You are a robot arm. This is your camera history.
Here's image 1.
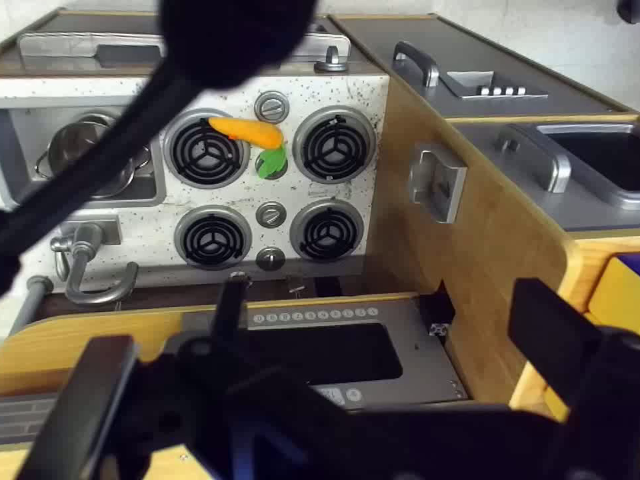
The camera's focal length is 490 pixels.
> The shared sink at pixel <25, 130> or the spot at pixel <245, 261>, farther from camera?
The spot at pixel <245, 261> lies farther out.
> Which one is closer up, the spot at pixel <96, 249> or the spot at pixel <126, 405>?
The nearer one is the spot at pixel <126, 405>.
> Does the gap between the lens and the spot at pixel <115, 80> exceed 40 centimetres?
yes
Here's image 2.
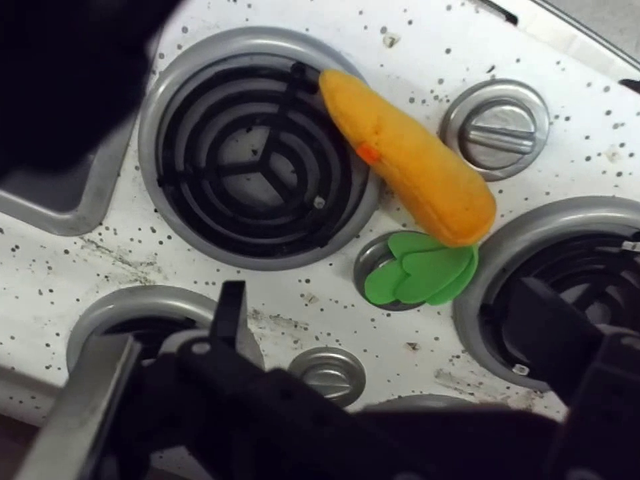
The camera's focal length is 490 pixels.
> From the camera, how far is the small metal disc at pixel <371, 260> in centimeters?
27.8 centimetres.
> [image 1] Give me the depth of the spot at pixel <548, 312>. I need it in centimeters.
Its depth is about 14.3 centimetres.
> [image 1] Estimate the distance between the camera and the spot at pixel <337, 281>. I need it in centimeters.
Its depth is about 91.4 centimetres.
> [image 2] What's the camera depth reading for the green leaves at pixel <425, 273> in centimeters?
Its depth is about 25.8 centimetres.
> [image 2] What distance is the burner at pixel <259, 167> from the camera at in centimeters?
Roughly 25.1 centimetres from the viewpoint.
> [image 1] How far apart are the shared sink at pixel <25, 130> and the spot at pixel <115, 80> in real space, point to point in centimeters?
Roughly 15.4 centimetres.
